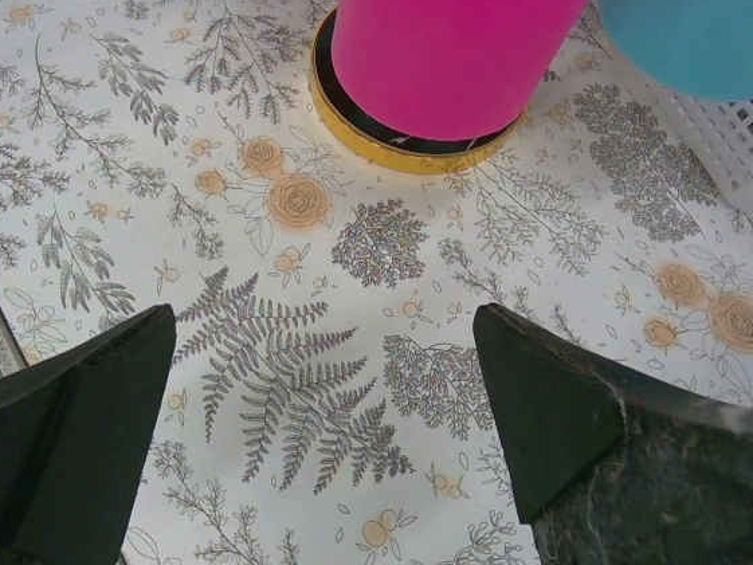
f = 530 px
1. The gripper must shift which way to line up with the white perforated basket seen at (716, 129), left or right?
right
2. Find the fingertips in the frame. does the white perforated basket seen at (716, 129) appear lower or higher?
higher
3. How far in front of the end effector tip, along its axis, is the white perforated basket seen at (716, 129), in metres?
0.196 metres
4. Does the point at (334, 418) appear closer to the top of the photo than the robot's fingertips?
no
